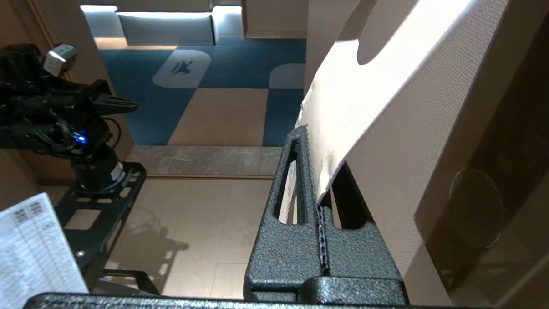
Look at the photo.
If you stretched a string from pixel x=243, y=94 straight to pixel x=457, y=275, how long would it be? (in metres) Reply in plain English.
roughly 2.05 m
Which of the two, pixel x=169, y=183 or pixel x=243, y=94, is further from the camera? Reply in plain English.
I'd go with pixel x=243, y=94.
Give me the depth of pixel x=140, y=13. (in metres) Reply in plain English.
Its depth is about 2.71 m.
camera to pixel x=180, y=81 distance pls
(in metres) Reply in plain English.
Maybe 2.29 m.
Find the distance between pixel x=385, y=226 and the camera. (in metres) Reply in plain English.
0.30 m.
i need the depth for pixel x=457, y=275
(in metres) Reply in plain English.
The camera is 0.14 m from pixel x=457, y=275.
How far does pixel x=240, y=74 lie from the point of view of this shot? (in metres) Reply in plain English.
It's roughly 2.38 m from the lens.
